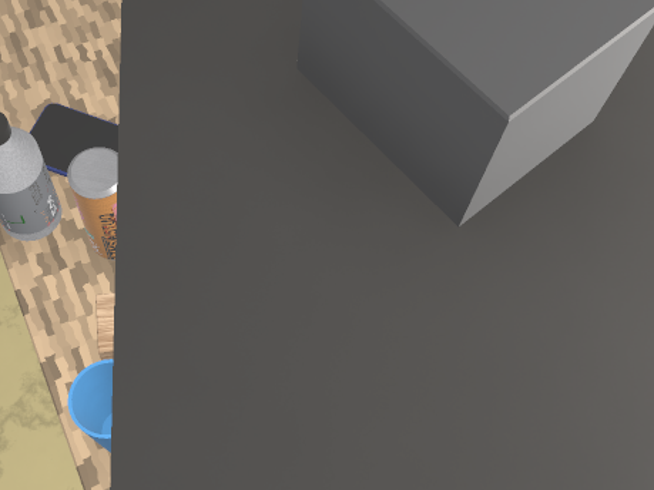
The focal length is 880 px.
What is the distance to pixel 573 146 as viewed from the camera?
273mm

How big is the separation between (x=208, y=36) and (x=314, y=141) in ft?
0.167

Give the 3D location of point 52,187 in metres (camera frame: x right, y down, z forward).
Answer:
(-0.270, -0.056, 0.850)

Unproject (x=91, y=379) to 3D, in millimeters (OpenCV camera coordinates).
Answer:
(-199, 114, 734)

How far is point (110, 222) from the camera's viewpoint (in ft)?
2.645

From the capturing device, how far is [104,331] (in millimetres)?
786

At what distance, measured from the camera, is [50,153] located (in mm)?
918

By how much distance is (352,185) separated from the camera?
0.853ft

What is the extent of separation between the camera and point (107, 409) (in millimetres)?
796

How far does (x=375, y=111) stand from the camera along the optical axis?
0.254 metres

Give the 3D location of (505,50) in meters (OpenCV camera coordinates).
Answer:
(0.043, -0.047, 0.217)

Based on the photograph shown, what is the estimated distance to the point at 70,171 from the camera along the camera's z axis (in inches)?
30.25

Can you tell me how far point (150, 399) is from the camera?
0.227m
